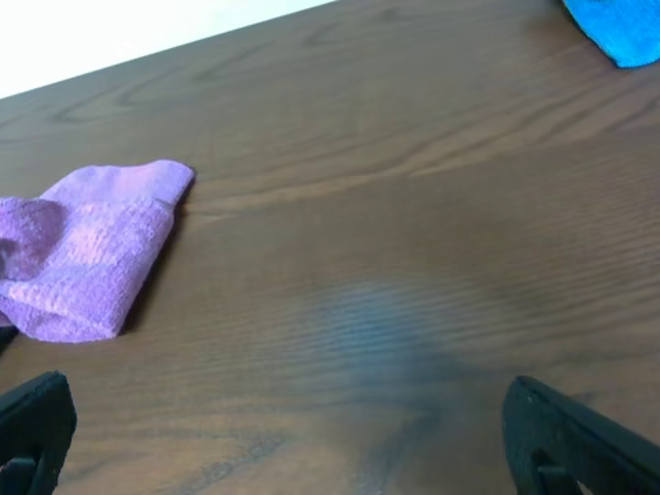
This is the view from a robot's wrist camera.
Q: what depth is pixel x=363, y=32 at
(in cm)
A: Pixel x=363, y=32 is at a depth of 51.0cm.
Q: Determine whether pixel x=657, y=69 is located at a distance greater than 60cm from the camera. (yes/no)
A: No
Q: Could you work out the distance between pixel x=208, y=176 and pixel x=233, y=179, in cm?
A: Between pixel x=208, y=176 and pixel x=233, y=179, the distance is 2.6cm.
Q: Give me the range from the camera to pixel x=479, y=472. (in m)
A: Relative to the camera, pixel x=479, y=472 sits at a depth of 0.223m.
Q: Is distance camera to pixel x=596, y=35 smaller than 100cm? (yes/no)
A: Yes
